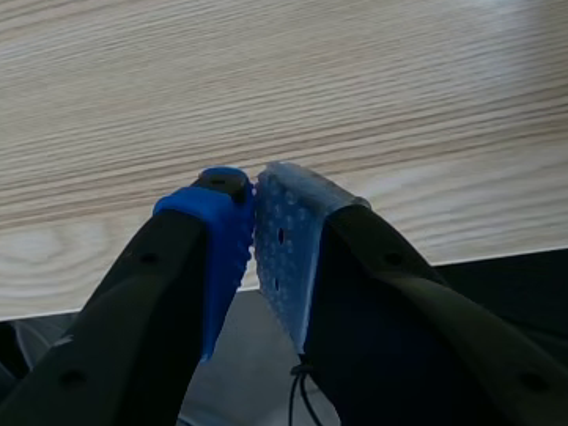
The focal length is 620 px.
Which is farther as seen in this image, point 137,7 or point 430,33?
point 137,7

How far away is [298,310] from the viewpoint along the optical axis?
0.323 feet

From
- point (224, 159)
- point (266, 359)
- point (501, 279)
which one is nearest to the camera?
point (224, 159)

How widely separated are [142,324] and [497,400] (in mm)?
36

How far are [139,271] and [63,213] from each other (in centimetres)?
18.2

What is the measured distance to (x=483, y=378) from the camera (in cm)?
6.4

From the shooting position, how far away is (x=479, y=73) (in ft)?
0.73

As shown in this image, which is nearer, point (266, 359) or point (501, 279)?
point (501, 279)

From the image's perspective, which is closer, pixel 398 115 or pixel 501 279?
pixel 398 115

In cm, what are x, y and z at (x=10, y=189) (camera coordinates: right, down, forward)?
(-11.5, -1.0, 24.9)

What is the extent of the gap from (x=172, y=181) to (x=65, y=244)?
5.1 centimetres

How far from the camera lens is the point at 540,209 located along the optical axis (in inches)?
8.50

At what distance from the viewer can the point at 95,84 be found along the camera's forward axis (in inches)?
9.70

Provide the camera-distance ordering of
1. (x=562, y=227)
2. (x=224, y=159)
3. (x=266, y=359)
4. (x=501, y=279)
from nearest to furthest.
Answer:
(x=562, y=227) < (x=224, y=159) < (x=501, y=279) < (x=266, y=359)

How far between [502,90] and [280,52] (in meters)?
0.08

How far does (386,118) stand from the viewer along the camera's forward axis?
0.23 meters

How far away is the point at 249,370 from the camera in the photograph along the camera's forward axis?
3.092ft

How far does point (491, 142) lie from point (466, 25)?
0.140 feet

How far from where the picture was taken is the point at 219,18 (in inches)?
9.44

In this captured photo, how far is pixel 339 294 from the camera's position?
8.5cm

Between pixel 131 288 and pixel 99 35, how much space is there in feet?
0.67

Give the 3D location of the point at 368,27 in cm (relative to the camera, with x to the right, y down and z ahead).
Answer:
(3.1, -6.9, 23.0)

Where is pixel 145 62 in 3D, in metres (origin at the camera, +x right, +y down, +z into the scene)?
(-0.056, -0.061, 0.244)
